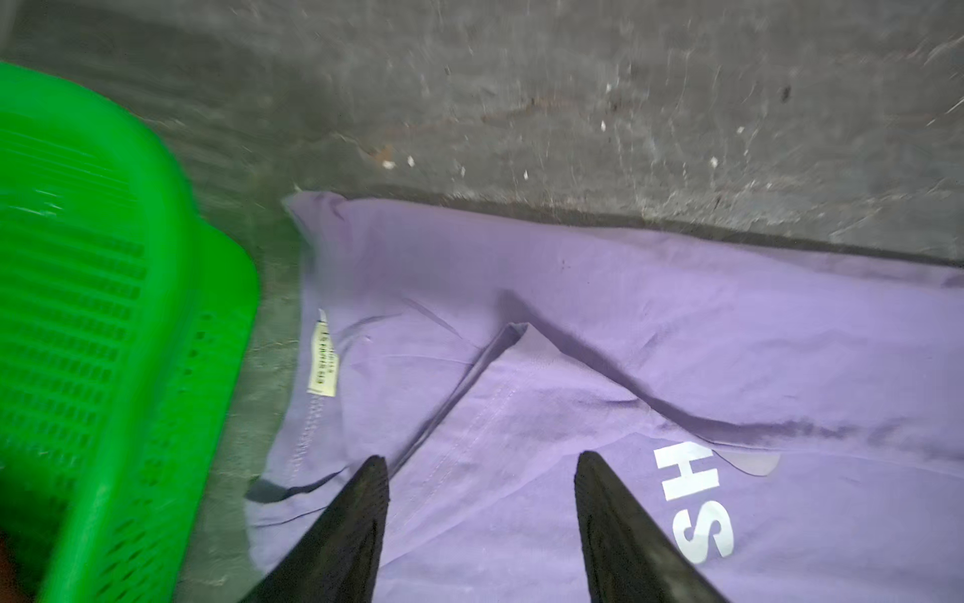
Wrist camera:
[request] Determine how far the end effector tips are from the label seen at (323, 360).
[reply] 14.1 centimeters
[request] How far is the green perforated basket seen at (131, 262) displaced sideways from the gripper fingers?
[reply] 20.5 centimeters to the left
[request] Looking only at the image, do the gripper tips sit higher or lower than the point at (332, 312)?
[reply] lower
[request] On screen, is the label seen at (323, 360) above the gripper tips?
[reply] yes
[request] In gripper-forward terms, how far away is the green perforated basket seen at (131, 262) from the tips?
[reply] 12.6 centimeters
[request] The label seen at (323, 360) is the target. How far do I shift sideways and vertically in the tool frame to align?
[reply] 9.2 centimeters to the left / 3.7 centimeters down
